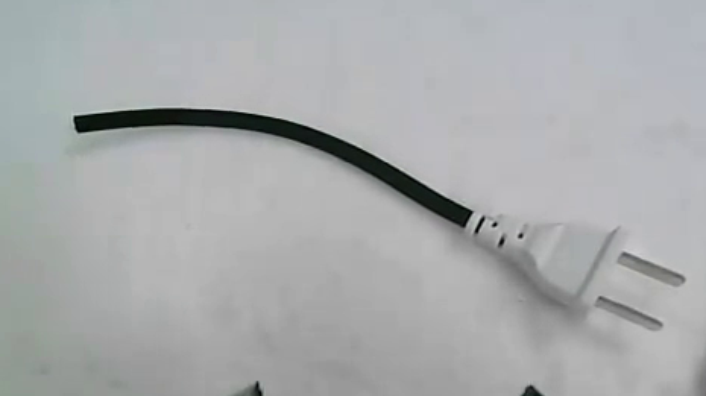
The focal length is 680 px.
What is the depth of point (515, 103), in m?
0.20
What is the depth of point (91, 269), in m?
0.21
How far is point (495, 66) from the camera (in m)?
0.21
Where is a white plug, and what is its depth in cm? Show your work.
Pixel: (570, 260)
Edge pixels: (561, 302), (583, 225)
Size in pixels = √((583 − 561)² + (302 − 225)²) = 80 px
Physical size ≈ 2.1 cm
Depth = focal length × physical size / size in pixels = 680 × 2.1 / 80 = 17.9 cm
